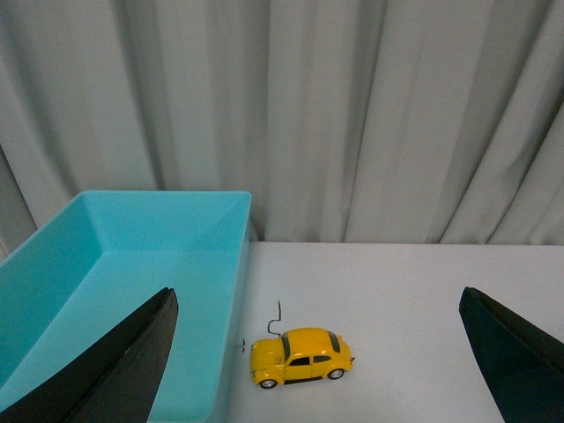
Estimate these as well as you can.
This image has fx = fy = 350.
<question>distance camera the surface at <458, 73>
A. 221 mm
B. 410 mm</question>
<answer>B.</answer>
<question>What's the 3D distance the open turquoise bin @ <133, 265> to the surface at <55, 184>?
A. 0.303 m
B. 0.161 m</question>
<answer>B.</answer>
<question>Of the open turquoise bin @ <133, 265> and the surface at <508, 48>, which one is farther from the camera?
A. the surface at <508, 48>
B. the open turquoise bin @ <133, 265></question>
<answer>B.</answer>
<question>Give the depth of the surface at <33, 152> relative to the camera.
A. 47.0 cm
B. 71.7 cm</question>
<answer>A.</answer>
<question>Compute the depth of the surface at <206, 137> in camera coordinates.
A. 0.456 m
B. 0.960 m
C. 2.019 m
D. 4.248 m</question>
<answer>A.</answer>
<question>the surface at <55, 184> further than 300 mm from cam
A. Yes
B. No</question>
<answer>A.</answer>
